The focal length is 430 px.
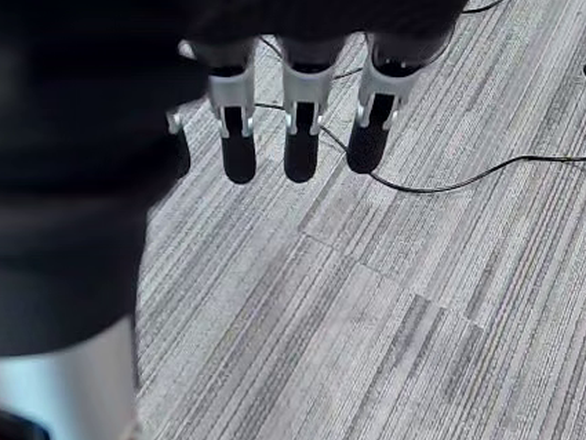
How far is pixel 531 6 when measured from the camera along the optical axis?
0.850m

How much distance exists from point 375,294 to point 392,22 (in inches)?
22.66

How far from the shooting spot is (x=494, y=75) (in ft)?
2.584

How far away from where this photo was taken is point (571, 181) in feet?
2.318

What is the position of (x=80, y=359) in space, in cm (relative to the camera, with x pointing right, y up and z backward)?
(-5.1, -3.4, -10.1)

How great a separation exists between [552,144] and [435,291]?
33.8 centimetres

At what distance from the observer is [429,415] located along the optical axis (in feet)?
1.800

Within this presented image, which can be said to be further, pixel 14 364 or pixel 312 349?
pixel 312 349

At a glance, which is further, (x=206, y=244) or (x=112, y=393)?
(x=206, y=244)

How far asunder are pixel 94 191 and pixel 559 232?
75.1cm

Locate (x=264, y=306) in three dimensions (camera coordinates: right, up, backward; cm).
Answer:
(-4.2, -12.6, -60.8)

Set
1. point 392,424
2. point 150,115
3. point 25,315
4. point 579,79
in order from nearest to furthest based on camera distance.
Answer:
1. point 150,115
2. point 25,315
3. point 392,424
4. point 579,79

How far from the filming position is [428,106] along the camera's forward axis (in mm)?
760

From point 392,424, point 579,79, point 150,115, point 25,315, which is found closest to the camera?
point 150,115

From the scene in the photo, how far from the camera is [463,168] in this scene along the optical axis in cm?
71.4

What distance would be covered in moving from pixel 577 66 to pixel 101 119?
3.102 feet

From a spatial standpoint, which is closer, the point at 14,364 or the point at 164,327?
the point at 14,364

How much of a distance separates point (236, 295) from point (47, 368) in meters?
0.520

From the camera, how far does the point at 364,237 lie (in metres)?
0.662

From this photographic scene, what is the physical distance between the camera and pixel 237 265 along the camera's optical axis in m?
0.632

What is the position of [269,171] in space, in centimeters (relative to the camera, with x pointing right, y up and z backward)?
(-3.8, 7.5, -70.0)

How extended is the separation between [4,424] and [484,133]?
30.48 inches

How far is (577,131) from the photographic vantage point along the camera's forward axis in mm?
745
